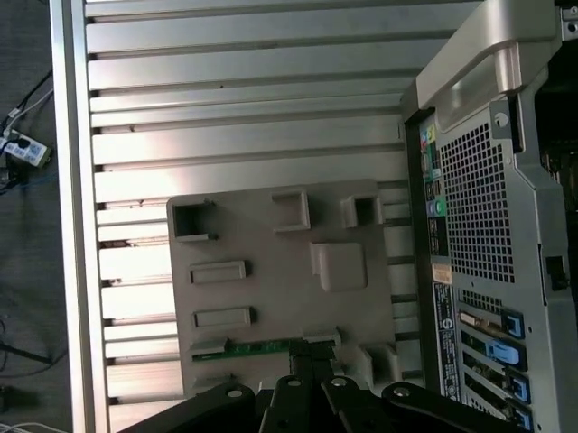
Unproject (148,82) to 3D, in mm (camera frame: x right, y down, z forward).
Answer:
(-146, -146, 372)

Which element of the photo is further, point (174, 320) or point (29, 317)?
point (29, 317)

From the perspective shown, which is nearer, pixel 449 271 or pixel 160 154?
pixel 449 271

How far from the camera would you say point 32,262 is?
1.160 meters

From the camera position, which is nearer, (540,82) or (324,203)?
(540,82)

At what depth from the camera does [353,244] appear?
0.228 meters

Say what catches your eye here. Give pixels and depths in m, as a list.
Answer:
- ram (261,345): 0.350 m
- tray (270,271): 0.360 m

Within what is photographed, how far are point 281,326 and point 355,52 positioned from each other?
0.295 metres

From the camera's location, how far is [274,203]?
36.2cm

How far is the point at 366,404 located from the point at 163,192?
1.041 ft

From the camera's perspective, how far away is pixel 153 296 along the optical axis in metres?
0.364

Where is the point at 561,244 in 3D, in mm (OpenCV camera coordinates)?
(158, 13, 204)

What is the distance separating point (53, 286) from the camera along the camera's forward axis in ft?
3.803

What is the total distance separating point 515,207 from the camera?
22.2 cm

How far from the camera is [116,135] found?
0.370 metres

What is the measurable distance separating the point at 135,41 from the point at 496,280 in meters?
0.404

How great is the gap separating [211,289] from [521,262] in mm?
263

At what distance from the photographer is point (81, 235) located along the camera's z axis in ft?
1.204
